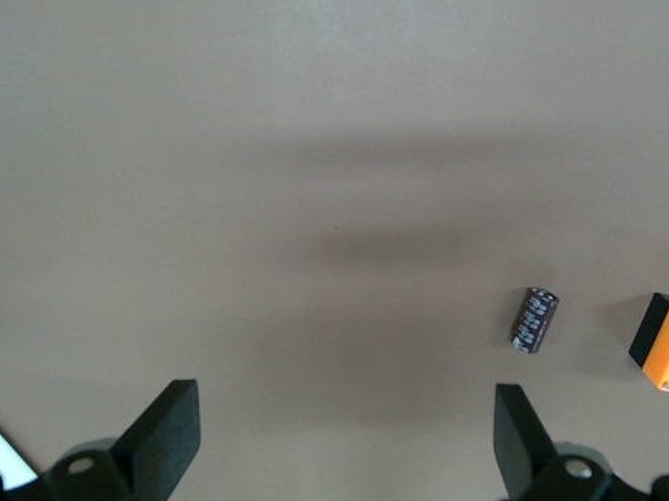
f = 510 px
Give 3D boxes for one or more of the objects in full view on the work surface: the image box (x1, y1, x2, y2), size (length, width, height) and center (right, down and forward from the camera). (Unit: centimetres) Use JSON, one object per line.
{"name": "black cylindrical capacitor", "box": [512, 288, 560, 354], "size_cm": [6.5, 2.8, 2.7], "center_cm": [20.2, 7.0, 50.6]}

